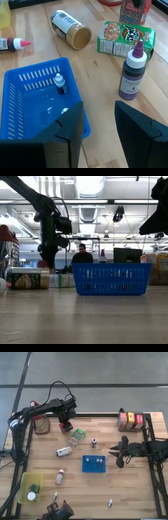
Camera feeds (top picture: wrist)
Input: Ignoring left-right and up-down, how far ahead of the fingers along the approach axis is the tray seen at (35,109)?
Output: 14.6 cm.
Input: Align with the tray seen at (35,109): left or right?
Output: Looks like left.
